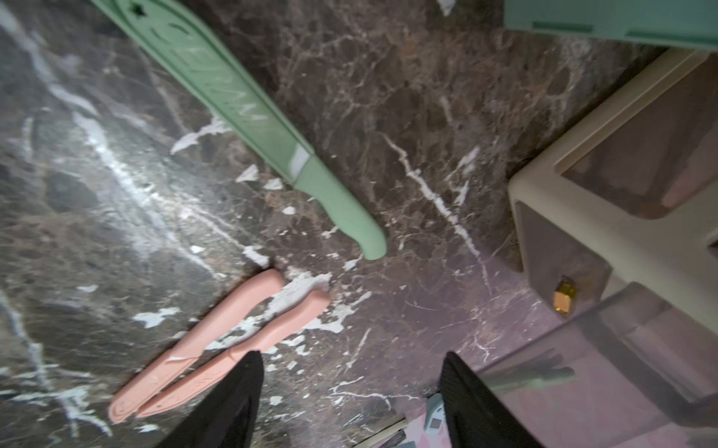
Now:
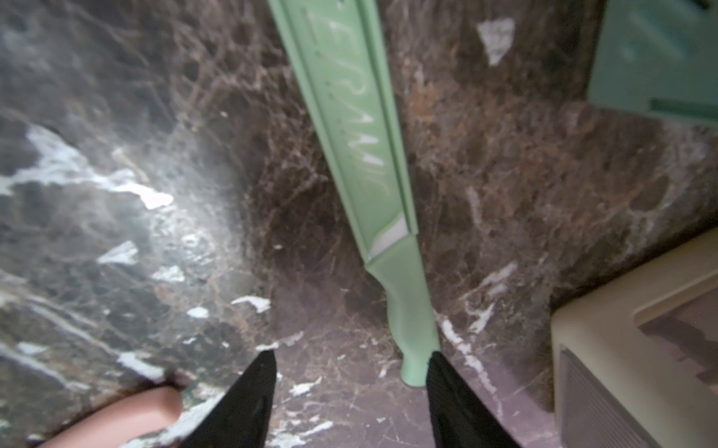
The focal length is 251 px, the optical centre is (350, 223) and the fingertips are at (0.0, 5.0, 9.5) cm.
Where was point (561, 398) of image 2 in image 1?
[523, 244]
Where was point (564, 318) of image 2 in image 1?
[514, 179]
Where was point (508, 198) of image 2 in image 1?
[467, 100]
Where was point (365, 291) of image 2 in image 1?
[386, 181]
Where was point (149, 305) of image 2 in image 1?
[262, 208]
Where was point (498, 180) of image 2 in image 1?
[458, 88]
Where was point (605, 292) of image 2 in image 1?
[539, 157]
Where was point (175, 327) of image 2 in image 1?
[276, 223]
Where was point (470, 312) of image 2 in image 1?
[453, 189]
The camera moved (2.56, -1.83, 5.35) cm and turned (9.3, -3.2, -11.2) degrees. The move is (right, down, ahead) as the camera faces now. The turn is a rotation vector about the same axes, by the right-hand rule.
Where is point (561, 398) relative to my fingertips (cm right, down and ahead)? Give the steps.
In image 1: (523, 244)
Lens distortion: small, but non-square pixels can throw off triangulation
Depth by eye ≈ 16.8 cm
Right of the camera ≈ 14.2 cm
Down from the camera ≈ 11.0 cm
From the fingertips = (right, down, depth) - fingertips = (14.2, 11.0, 16.8) - (0.0, 5.0, 9.5) = (14.2, 6.0, 7.3) cm
Between the fingers? no
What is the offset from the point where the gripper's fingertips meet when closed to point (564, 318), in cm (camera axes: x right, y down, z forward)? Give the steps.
In image 1: (514, 179)
Lens distortion: small, but non-square pixels can throw off triangulation
Depth by eye ≈ 12.0 cm
Right of the camera ≈ 10.2 cm
Down from the camera ≈ 4.3 cm
From the fingertips = (right, down, depth) - fingertips = (10.2, 4.3, 12.0) - (0.0, 5.0, 9.5) = (10.2, -0.7, 2.5) cm
Between the fingers? no
